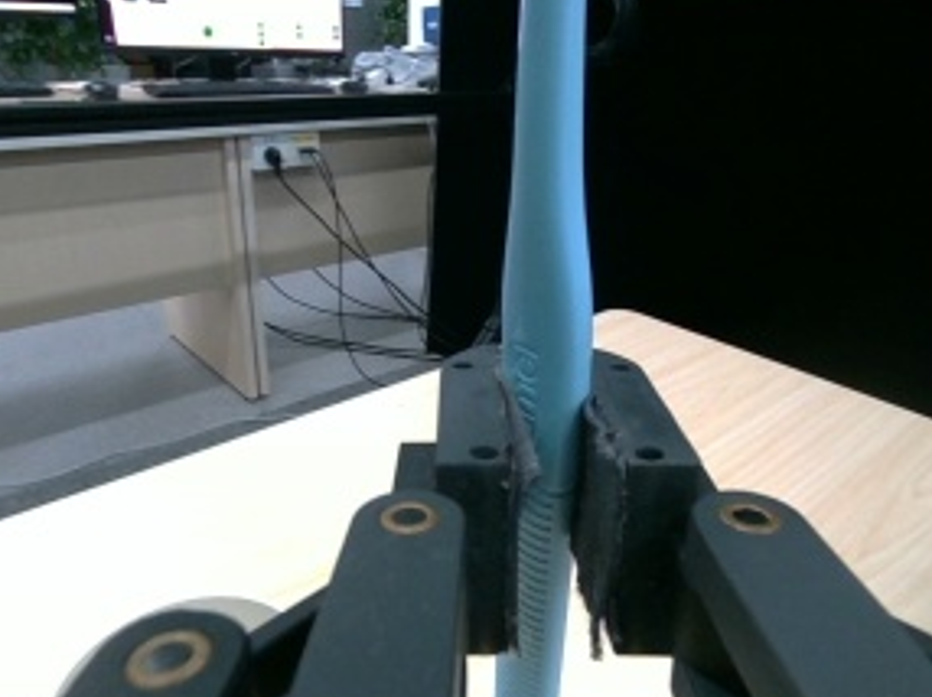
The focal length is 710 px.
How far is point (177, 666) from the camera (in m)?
0.055
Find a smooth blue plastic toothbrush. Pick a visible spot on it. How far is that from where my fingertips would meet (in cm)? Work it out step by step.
Where the fingertips would meet: at (539, 402), depth: about 11.4 cm
Smooth blue plastic toothbrush: at (549, 307), depth: about 8.7 cm
Forward = object depth - fingertip depth = 8.7 - 11.4 = -2.7 cm
Right of the fingertips: about -0.1 cm
Down from the fingertips: about -1.3 cm
Distance = sqrt(forward^2 + right^2 + down^2) = sqrt((-2.7)^2 + (-0.1)^2 + (-1.3)^2) = 3.0 cm
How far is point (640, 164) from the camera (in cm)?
145.1
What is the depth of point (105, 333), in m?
2.241
